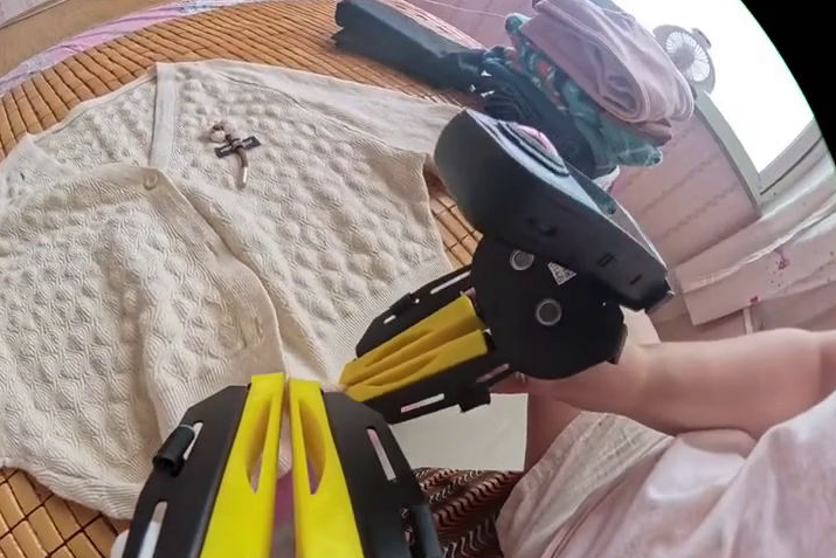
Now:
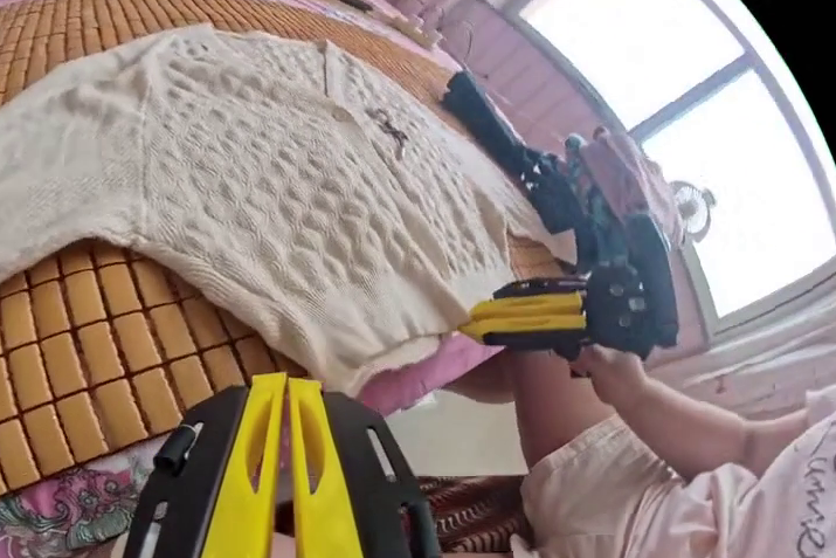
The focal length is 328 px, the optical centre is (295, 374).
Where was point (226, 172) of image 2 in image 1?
[40, 351]
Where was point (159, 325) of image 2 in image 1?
[37, 528]
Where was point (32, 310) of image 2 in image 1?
out of view
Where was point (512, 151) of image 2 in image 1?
[443, 66]
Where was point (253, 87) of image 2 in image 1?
[55, 208]
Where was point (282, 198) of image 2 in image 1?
[90, 350]
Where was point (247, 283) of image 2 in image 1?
[75, 473]
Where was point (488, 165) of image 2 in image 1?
[407, 103]
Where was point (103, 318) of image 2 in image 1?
[7, 524]
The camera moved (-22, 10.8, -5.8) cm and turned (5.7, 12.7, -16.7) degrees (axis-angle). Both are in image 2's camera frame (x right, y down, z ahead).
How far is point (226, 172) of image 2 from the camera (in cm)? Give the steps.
Same point in image 1: (40, 351)
Lens distortion: too large to triangulate
Depth by eye ≈ 26.4 cm
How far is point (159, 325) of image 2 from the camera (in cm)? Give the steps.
Same point in image 1: (37, 528)
Lens distortion: too large to triangulate
Depth by eye ≈ 21.7 cm
